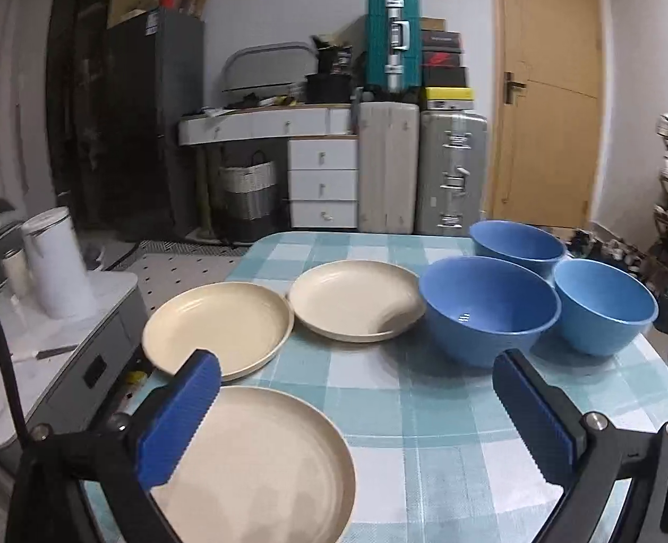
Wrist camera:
Input: the depth at the surface at 339,245?
A: 2.1 feet
B: 1.0 feet
C: 0.5 feet
Output: A
Input: Which of these two is further from the camera: the surface at 384,130, the surface at 288,345?
A: the surface at 384,130
B: the surface at 288,345
Output: A
Input: Looking at this photo, what's the depth of the surface at 171,204?
A: 4.0 feet
B: 5.6 feet
C: 2.8 feet
D: 8.1 feet
Output: B
Input: Which of the two, the surface at 338,51 or the surface at 372,458, is further from the camera?
A: the surface at 372,458
B: the surface at 338,51
Output: B
Input: What's the depth of the surface at 487,8 in this frame?
A: 4.6 feet
B: 9.3 feet
C: 18.7 feet
D: 2.3 feet
Output: A
Input: The surface at 171,204 is how far from the surface at 384,130?
A: 6.5 feet
B: 4.1 feet
C: 2.6 feet
D: 10.1 feet
Output: B
